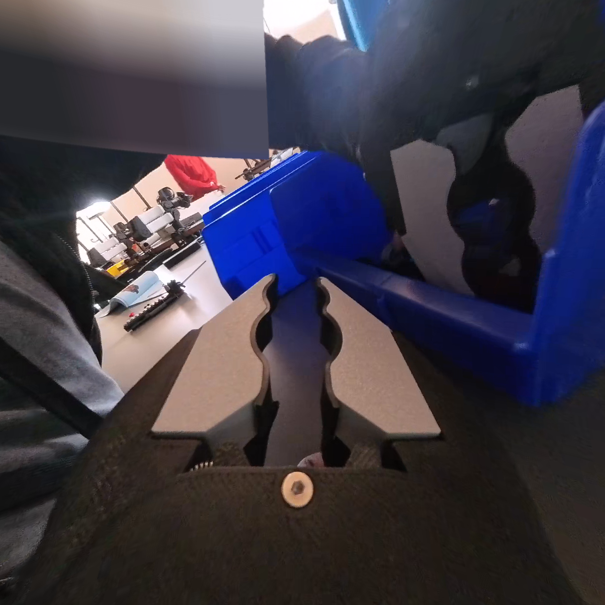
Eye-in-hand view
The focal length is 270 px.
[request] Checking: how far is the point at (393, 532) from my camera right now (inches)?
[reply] about 1.8 inches
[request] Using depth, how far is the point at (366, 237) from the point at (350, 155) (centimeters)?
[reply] about 8.3 centimeters
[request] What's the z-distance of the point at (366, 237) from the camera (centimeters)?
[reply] about 26.4 centimeters
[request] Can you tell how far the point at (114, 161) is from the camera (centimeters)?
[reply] about 23.8 centimeters
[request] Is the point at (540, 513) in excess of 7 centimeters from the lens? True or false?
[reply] true
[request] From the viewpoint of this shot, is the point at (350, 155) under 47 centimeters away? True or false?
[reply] true
